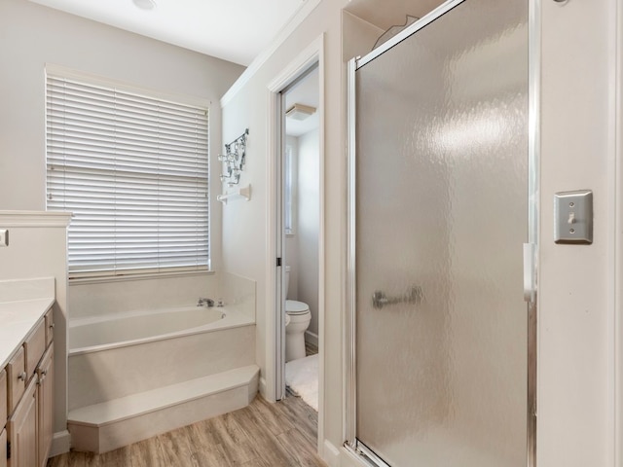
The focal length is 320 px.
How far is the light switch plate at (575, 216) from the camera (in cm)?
72.9
